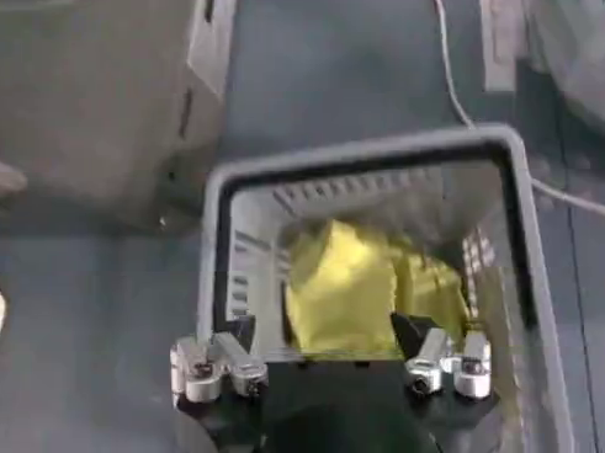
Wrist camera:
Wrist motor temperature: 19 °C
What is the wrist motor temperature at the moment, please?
The wrist motor temperature reads 19 °C.
Measure how much further back the point at 566,316 is relative to the point at 550,387. (in inches) Round it.
about 8 in
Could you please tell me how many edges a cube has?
A cube has 12 edges.
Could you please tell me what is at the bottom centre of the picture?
It is a black gripper with metal-jointed fingers.
Distance of the point at 91,252 from the lens? (in inches) Round it.
about 29 in
Check whether the distance from the camera to the laundry basket near 238,198 exceeds 39 in.
no
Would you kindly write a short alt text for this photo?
A robot gripper reaches over a plastic container with something yellow inside, on a dark floor.
Are the camera and the point at 111,246 more than 60 in apart?
no
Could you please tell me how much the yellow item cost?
I'm sorry, but I can't tell its price from a photo.
